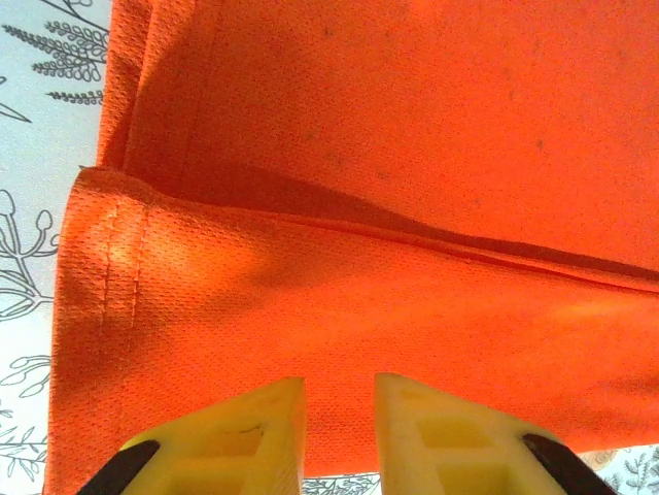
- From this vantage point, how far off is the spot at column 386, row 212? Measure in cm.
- It's about 13.3 cm away.
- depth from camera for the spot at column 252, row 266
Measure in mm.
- 107 mm, roughly.
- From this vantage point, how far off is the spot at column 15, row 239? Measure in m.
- It's roughly 0.097 m from the lens.
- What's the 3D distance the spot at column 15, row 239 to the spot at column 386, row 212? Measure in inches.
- Straight line: 4.0 in.
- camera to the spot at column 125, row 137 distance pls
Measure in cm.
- 9.7 cm or so.
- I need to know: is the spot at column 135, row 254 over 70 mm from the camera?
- Yes.
